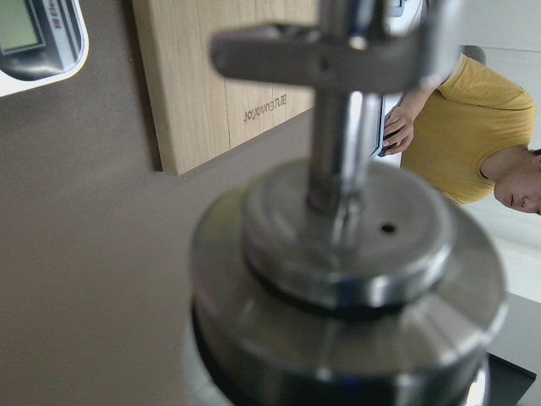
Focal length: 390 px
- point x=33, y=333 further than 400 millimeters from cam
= Nope.
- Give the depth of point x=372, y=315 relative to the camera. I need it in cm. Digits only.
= 10.6
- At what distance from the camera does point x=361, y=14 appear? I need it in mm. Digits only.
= 89
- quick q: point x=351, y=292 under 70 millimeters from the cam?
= Nope.
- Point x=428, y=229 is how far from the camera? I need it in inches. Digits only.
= 4.6
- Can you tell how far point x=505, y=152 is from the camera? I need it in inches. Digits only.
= 46.6
